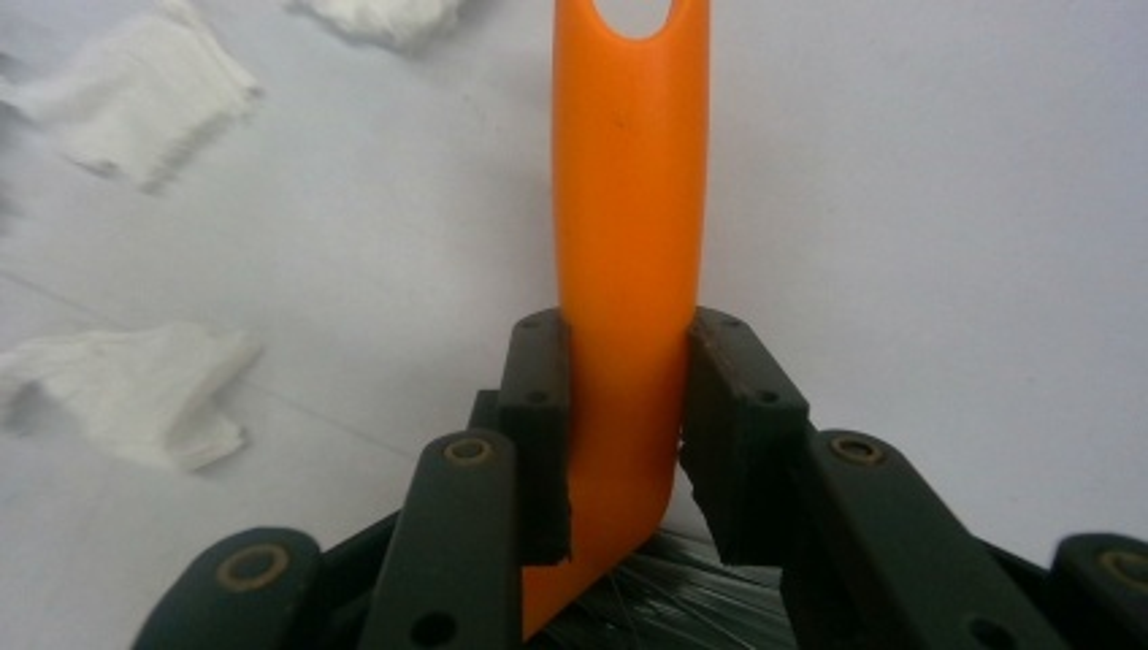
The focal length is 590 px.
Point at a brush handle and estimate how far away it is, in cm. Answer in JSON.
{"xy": [629, 253], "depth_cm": 8.6}
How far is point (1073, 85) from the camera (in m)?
0.14
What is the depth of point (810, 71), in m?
0.14
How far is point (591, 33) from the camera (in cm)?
7.9
